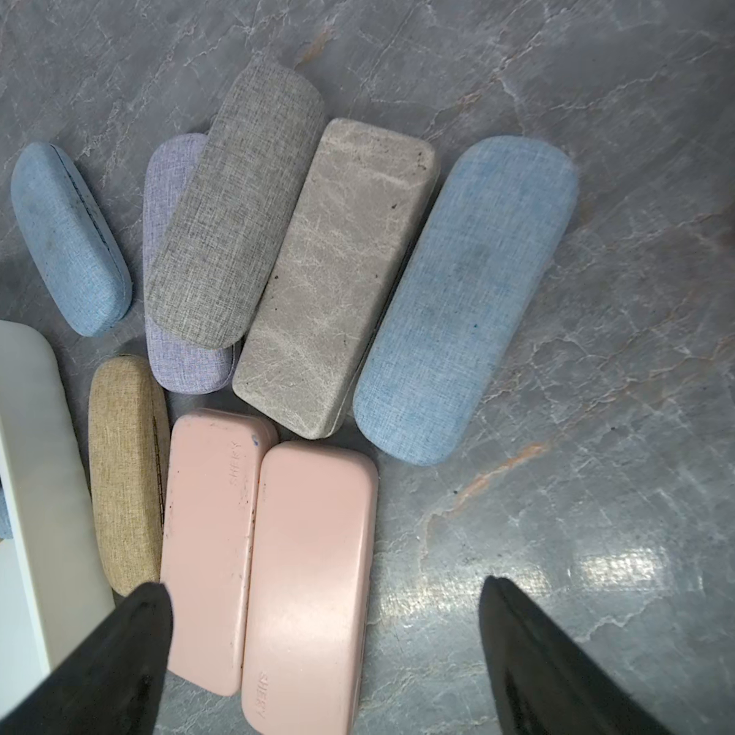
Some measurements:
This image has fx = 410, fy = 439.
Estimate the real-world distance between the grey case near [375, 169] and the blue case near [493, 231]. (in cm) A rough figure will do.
About 7 centimeters.
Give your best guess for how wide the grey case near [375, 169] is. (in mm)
I'd put it at 67 millimeters.
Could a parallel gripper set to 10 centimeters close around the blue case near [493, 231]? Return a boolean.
true
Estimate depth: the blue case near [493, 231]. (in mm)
It's about 191 millimeters away.
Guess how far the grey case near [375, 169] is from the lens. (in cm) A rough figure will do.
The grey case near [375, 169] sits about 22 centimeters away.
